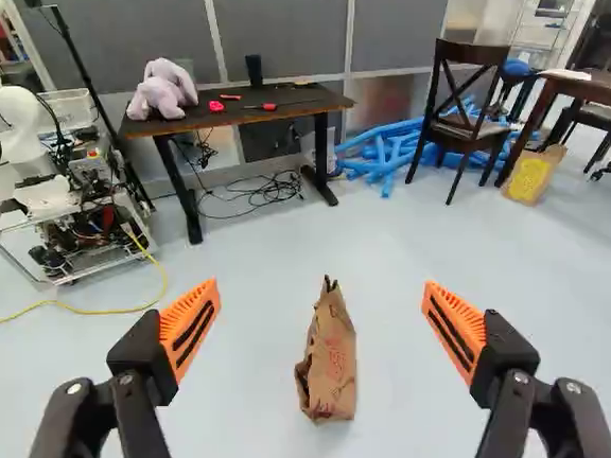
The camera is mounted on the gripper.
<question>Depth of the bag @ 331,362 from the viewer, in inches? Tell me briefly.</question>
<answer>The camera sees the bag @ 331,362 at a depth of 29.5 inches.</answer>
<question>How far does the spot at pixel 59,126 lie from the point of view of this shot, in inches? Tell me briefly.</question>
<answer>The distance between the lens and the spot at pixel 59,126 is 40.2 inches.</answer>
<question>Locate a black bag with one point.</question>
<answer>I don't see any black bag in this image.</answer>
